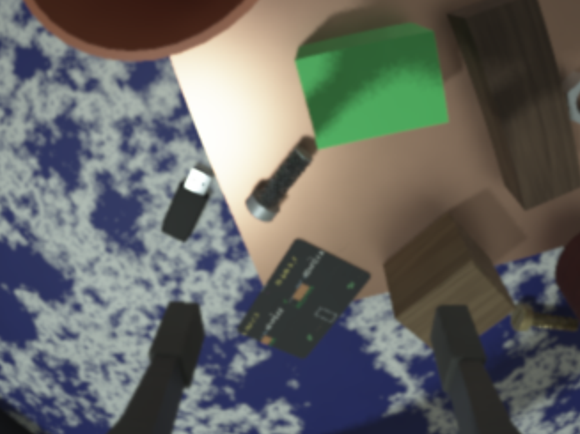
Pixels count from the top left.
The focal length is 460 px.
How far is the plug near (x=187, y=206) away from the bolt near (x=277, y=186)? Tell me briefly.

Roughly 5.5 centimeters in a straight line.

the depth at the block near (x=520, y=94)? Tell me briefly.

Around 19.1 centimeters.

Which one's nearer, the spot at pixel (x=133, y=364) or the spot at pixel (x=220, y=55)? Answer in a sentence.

Pretty sure it's the spot at pixel (x=220, y=55).

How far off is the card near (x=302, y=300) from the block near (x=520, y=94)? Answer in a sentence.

They're about 17.9 centimeters apart.

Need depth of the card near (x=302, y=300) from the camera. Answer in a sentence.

It's roughly 29.1 centimeters from the lens.

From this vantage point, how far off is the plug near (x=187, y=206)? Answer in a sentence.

I'd say 25.6 centimeters.

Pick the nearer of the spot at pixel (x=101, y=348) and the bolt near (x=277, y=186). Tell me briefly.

Closer: the bolt near (x=277, y=186)

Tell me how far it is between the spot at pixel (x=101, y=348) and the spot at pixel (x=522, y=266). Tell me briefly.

Just about 30.9 centimeters.

